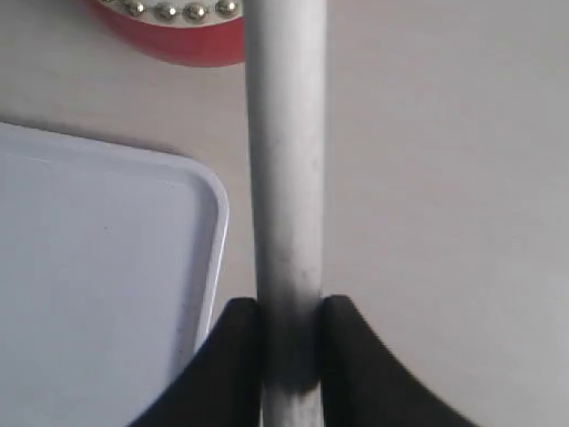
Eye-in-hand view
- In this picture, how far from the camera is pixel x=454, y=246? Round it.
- 32 centimetres
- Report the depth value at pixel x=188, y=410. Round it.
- 8 centimetres
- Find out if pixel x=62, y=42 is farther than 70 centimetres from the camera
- no
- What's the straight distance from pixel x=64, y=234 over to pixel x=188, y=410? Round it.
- 27 centimetres
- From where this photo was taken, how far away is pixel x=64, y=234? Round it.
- 32 centimetres
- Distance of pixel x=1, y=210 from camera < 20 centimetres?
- no
